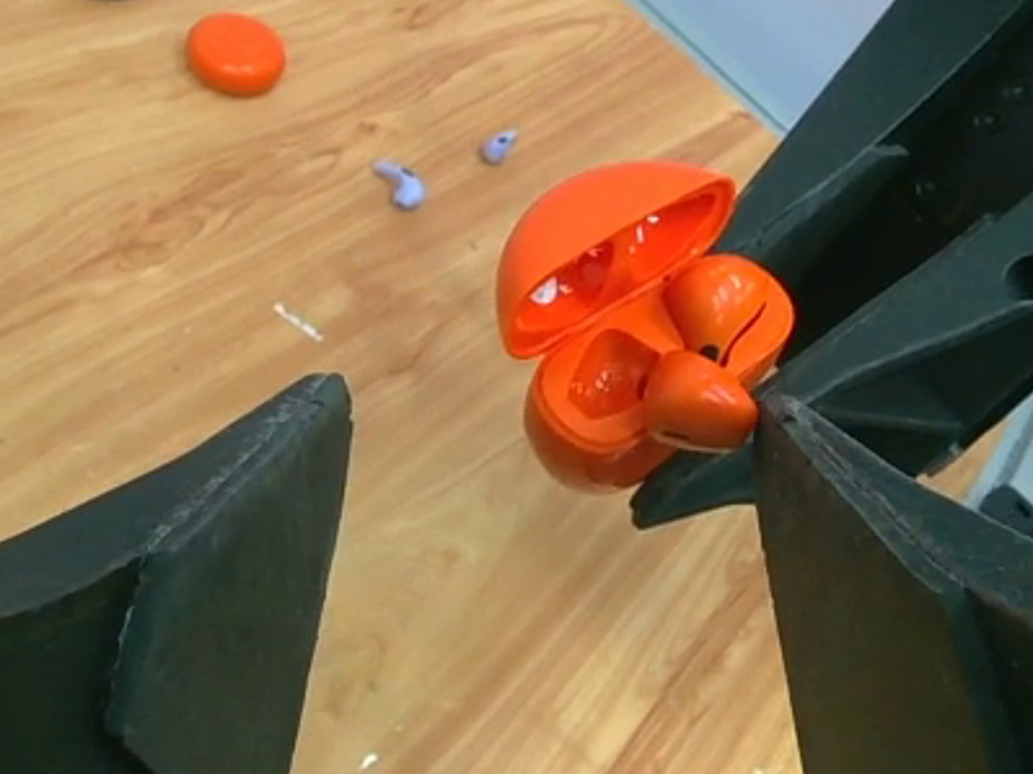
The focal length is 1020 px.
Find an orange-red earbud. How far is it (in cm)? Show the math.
Position in the image: (697, 405)
Opposite edges: (647, 381), (749, 432)
Size in pixels = √((749 − 647)² + (432 − 381)²) = 114 px
Physical size ≈ 1.7 cm
Distance from the camera = focal length × physical size / size in pixels = 1020 × 1.7 / 114 = 15.2 cm
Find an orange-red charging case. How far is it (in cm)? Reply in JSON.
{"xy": [588, 262], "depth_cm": 15.6}
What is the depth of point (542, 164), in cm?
58.3
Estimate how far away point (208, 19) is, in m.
0.515
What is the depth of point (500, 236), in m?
0.538
